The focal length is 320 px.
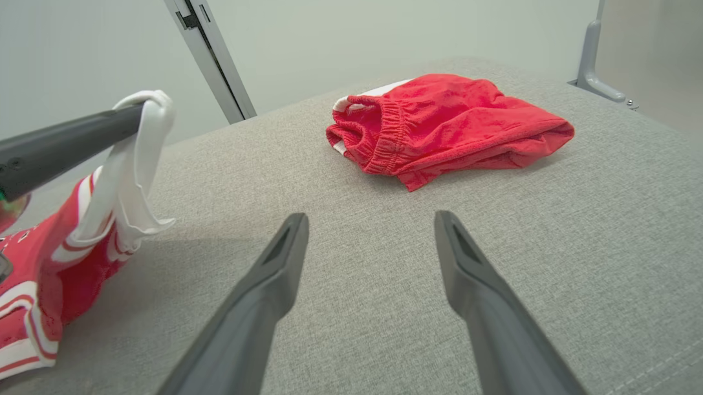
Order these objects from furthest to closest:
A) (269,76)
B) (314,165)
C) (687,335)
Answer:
(269,76) → (314,165) → (687,335)

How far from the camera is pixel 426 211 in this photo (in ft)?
0.787

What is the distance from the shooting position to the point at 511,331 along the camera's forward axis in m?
0.067

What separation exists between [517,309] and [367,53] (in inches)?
32.24

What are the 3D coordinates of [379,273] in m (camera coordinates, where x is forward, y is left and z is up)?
(0.211, -0.019, -0.050)

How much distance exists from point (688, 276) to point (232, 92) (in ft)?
2.730

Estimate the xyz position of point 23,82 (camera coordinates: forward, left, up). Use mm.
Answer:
(652, 694, 244)

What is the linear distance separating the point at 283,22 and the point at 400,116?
0.606m

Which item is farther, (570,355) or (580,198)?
(580,198)

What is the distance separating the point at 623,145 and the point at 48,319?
0.431m

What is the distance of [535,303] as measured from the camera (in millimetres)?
180

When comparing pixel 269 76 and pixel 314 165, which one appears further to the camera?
pixel 269 76

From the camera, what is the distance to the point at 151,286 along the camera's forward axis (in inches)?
9.50

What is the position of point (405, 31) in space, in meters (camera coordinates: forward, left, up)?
(0.784, -0.135, 0.413)

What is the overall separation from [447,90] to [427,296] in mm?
172

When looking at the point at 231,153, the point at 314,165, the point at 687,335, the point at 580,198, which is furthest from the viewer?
the point at 231,153

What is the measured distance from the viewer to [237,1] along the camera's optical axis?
26.39 inches

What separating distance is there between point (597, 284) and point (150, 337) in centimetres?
28.1

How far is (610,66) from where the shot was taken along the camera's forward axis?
1.002 meters

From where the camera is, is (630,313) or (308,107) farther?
(308,107)

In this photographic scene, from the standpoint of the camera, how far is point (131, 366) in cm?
19.8

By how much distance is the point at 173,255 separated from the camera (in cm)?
26.0

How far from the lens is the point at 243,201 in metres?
0.294
